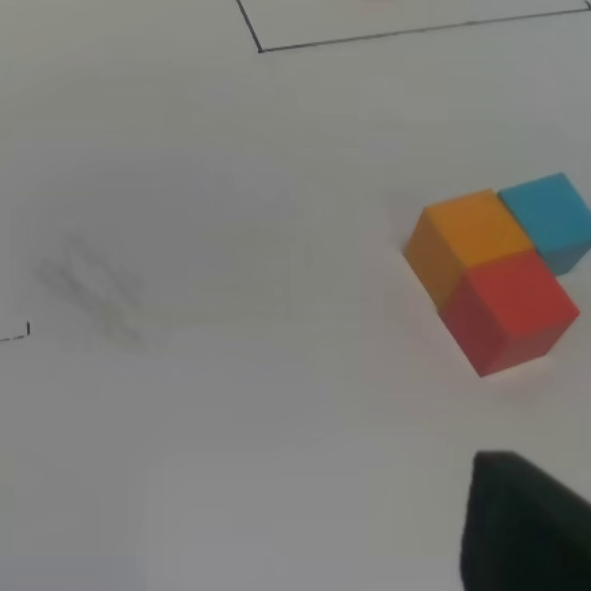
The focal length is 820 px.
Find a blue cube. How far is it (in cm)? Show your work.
Location: (563, 228)
Endpoints: (530, 182), (581, 256)
Size in the image = √((581 − 530)² + (256 − 182)²) = 90 px
Actual size ≈ 4.3 cm
Depth = focal length × actual size ÷ size in the image = 820 × 4.3 ÷ 90 = 39.2 cm
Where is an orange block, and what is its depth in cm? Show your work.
Location: (469, 231)
Endpoints: (415, 270), (505, 211)
Size in the image = √((505 − 415)² + (270 − 211)²) = 108 px
Actual size ≈ 5.1 cm
Depth = focal length × actual size ÷ size in the image = 820 × 5.1 ÷ 108 = 38.7 cm
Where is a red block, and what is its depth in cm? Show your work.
Location: (508, 310)
Endpoints: (459, 343), (554, 280)
Size in the image = √((554 − 459)² + (343 − 280)²) = 114 px
Actual size ≈ 5.1 cm
Depth = focal length × actual size ÷ size in the image = 820 × 5.1 ÷ 114 = 36.7 cm
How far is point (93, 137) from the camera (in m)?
0.458
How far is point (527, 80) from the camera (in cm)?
50.3
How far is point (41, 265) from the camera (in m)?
0.409
